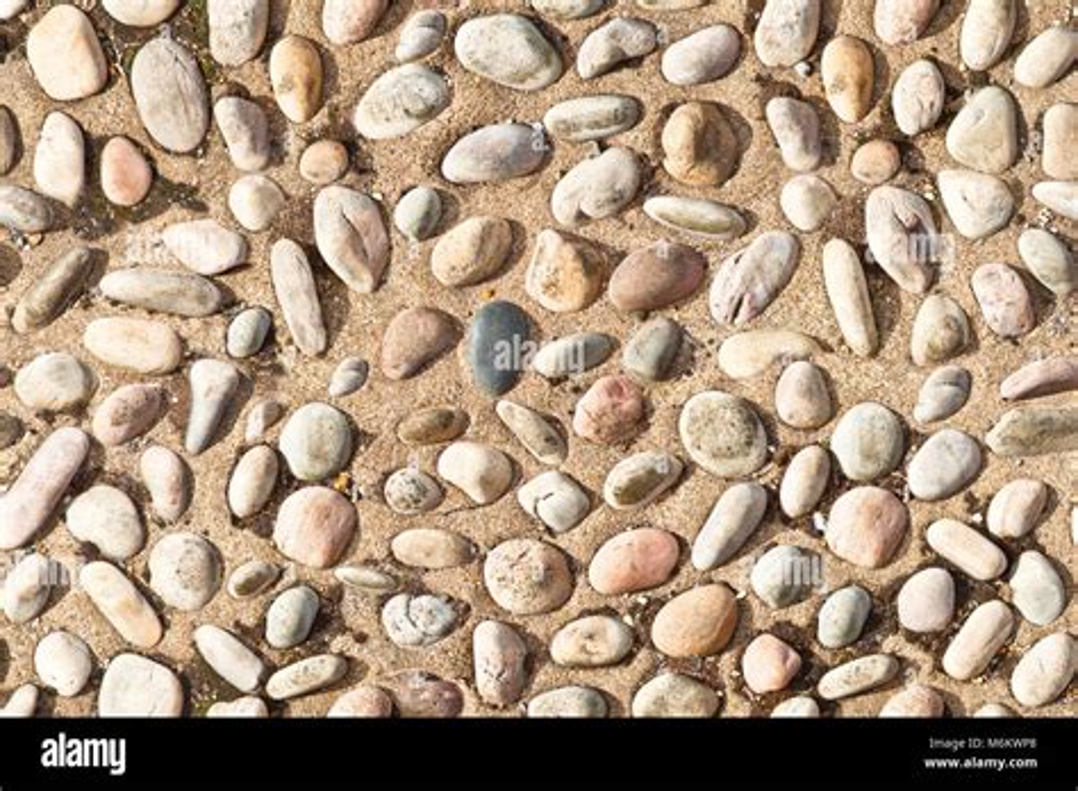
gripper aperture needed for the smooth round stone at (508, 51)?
0.04 m
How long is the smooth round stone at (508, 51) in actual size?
0.07 m
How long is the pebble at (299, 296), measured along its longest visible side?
0.07 m
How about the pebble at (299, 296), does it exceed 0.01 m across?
yes
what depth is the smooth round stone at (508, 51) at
1.29 m
